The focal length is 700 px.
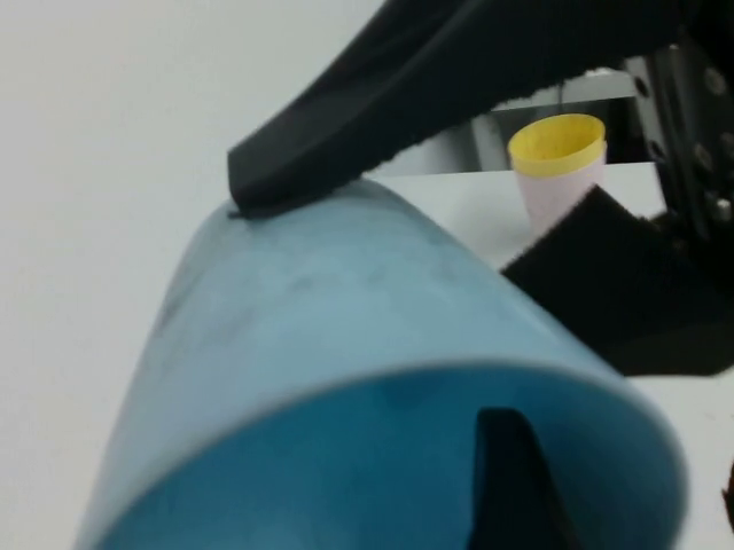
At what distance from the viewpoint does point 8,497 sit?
0.506m

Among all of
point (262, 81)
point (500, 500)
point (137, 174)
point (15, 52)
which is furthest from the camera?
point (262, 81)

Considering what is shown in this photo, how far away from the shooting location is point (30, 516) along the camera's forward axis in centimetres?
52.3

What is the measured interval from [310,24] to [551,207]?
33.3 centimetres

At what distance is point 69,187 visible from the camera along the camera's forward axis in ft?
1.742

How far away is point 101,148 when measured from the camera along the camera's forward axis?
55.1cm

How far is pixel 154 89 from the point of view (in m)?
0.590

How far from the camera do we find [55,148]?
1.700 ft

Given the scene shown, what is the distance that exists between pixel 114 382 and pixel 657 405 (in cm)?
42.0

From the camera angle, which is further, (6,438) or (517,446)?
(6,438)

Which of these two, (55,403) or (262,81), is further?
(262,81)

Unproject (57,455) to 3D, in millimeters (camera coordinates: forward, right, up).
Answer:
(540, -239, -133)

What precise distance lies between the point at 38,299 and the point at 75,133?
0.419 ft

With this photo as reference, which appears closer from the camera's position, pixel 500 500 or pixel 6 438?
pixel 500 500

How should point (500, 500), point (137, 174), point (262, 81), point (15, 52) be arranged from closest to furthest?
point (500, 500), point (15, 52), point (137, 174), point (262, 81)

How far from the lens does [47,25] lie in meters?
0.504

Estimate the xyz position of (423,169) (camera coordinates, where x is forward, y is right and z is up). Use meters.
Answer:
(1.045, 0.081, 0.170)

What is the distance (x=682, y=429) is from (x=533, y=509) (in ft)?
1.420

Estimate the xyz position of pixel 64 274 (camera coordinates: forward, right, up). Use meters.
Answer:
(0.533, -0.231, 0.006)

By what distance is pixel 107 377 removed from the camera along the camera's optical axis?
57.3 centimetres

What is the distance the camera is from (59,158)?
1.711ft

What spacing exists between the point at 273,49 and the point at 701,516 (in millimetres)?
555

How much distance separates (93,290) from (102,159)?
0.104 m
